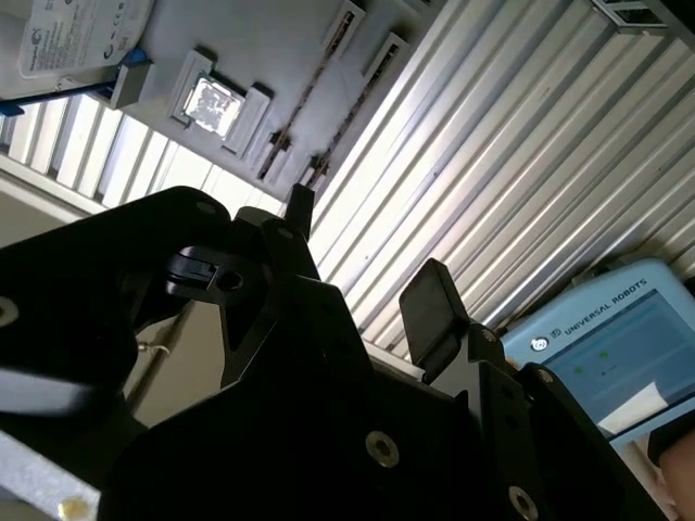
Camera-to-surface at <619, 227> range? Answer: 382 mm
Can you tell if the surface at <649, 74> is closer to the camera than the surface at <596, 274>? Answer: yes
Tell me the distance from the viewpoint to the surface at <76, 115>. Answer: 342 mm
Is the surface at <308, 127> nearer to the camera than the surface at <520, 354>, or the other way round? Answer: the surface at <308, 127>
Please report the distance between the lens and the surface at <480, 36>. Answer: 309 mm
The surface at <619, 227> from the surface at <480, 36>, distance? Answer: 212 mm
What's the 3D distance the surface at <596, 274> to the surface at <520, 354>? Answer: 100 mm
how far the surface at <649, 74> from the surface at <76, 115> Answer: 446 mm
